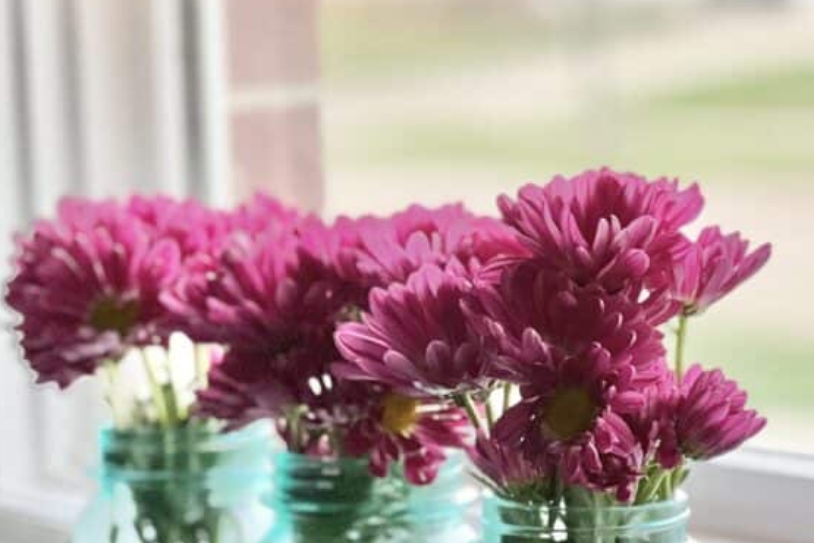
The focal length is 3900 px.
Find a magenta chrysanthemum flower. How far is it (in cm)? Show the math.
Location: (606, 229)
Endpoints: (500, 213), (685, 239)
Span in the image = √((685 - 500)² + (239 - 213)²) = 187 px
True span ≈ 5.9 cm
Depth = focal length · true span / span in the image = 3900 · 5.9 / 187 = 123.0 cm
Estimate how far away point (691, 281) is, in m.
1.237
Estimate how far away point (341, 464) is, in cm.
137.5
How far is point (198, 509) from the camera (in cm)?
148.9
